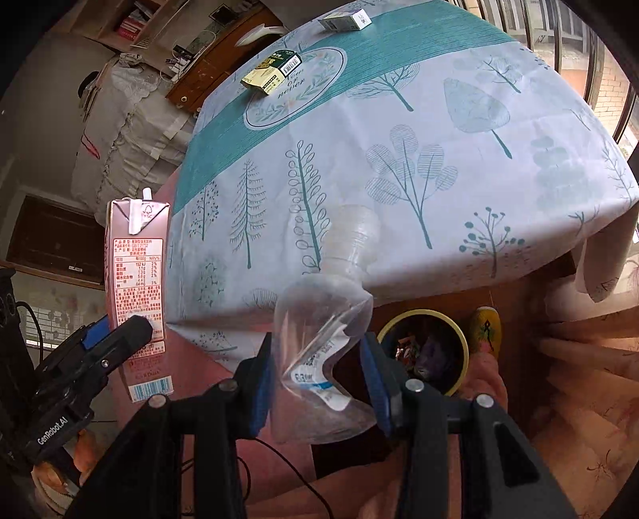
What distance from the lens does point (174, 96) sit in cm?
91.8

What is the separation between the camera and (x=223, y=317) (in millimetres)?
289

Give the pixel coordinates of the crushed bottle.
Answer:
(323, 359)

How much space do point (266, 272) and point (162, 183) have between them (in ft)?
5.636

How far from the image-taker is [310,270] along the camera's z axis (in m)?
0.212

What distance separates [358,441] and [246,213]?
2.901ft

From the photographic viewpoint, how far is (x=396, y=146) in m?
0.188

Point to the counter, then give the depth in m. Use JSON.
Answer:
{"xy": [439, 139], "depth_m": 0.166}

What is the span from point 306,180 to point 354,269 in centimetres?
13.1

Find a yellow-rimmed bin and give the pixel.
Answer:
(459,339)

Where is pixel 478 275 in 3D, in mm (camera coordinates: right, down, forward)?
(141, 1, 186)

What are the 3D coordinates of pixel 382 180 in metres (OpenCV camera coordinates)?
(0.052, -0.079, 0.189)

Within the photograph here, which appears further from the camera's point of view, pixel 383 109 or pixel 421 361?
pixel 421 361

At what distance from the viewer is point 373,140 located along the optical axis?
201 mm

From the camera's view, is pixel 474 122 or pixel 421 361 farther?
pixel 421 361

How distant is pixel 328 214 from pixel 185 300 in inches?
10.11

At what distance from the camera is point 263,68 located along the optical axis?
0.292 m

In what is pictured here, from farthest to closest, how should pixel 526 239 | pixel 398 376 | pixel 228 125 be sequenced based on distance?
pixel 228 125
pixel 526 239
pixel 398 376

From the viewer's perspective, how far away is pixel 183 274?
343 millimetres

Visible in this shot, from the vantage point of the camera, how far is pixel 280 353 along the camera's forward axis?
0.106m
